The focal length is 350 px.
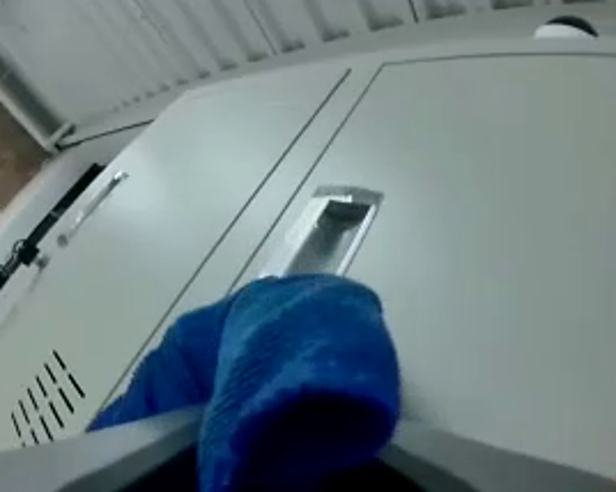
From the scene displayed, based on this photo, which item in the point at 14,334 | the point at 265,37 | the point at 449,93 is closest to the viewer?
the point at 449,93

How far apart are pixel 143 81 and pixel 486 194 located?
282.8 centimetres

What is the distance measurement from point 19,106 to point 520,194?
204.27 inches

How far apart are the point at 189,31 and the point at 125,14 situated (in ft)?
1.81

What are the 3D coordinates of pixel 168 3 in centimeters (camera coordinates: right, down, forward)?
(-75.2, -136.0, 160.5)

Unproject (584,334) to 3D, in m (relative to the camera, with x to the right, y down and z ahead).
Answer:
(0.091, 0.029, 0.097)

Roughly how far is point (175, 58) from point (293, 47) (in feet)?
2.98

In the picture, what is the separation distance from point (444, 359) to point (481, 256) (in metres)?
0.04

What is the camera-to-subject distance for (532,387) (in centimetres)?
9.6

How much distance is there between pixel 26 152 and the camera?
142.21 inches

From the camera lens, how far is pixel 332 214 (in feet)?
0.58

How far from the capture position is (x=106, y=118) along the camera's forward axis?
9.746 feet

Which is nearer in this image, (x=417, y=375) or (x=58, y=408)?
(x=417, y=375)

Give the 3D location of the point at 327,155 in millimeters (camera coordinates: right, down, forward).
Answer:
(13, -57, 213)

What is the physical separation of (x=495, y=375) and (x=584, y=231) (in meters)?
0.07

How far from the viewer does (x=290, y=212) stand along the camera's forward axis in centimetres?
19.3

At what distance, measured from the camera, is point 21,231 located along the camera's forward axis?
2883 mm

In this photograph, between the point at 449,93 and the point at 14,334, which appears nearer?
the point at 449,93

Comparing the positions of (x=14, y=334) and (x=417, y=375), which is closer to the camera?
(x=417, y=375)

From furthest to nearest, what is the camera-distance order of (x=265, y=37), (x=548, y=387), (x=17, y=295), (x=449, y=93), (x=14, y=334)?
(x=265, y=37)
(x=17, y=295)
(x=14, y=334)
(x=449, y=93)
(x=548, y=387)

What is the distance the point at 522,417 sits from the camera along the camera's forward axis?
0.300 feet

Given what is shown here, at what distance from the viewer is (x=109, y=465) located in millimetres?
59

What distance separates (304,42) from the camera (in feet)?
4.86
